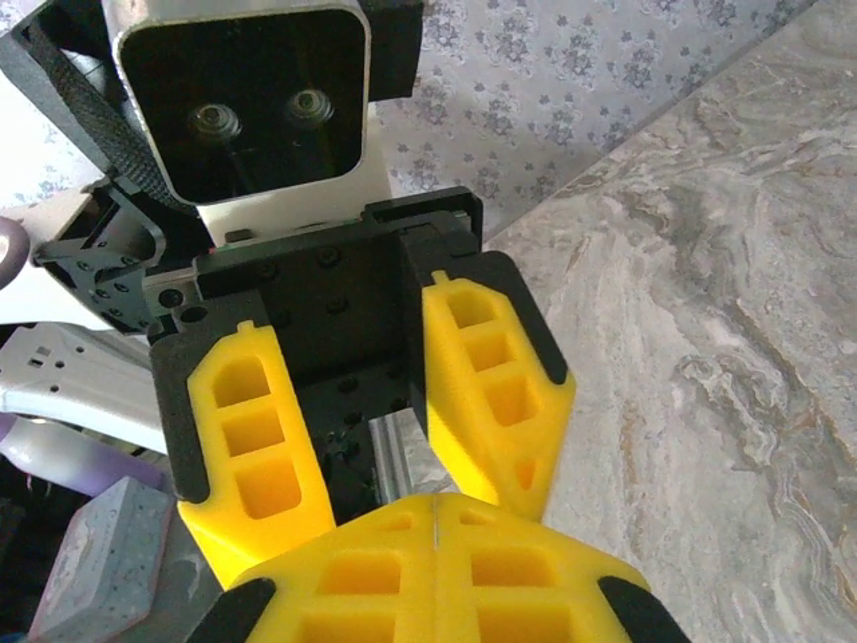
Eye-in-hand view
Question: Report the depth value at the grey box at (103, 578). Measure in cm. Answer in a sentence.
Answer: I'd estimate 61.8 centimeters.

